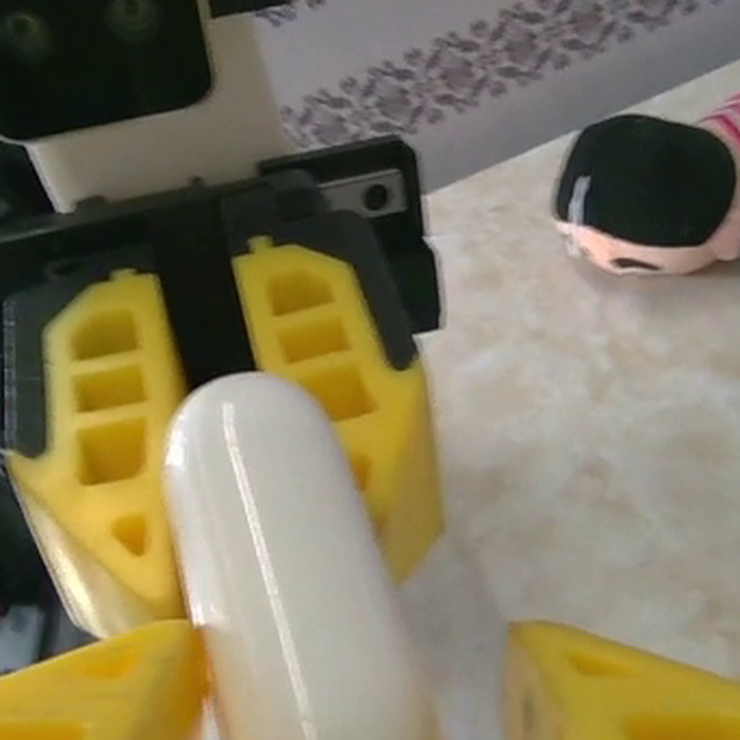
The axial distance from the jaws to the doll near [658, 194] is 38.3 centimetres.
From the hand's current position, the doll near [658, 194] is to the right.
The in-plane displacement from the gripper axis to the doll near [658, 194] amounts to 16.8 centimetres to the right and 5.6 centimetres down.
